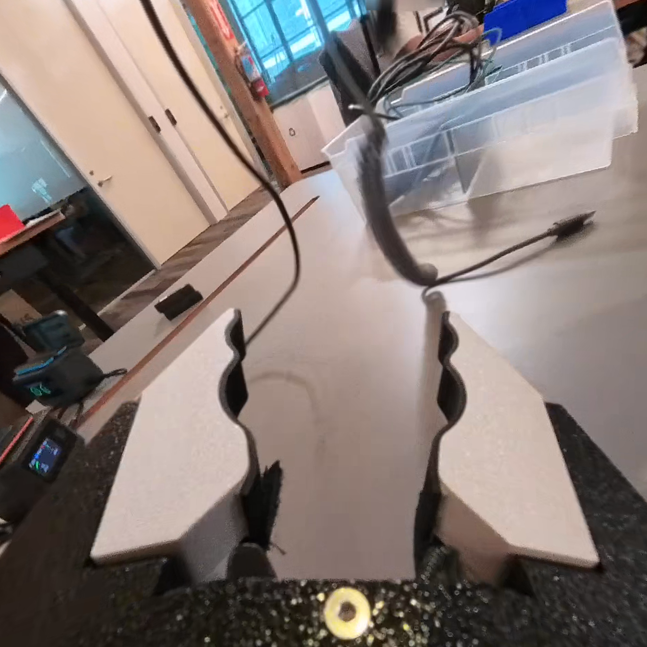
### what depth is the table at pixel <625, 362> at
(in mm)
About 186 millimetres

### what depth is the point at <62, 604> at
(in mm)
About 53 millimetres

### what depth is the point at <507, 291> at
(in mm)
About 272 millimetres

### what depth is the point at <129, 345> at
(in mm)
About 530 millimetres

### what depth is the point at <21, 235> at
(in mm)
About 1408 millimetres

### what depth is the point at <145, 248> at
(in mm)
About 4014 millimetres

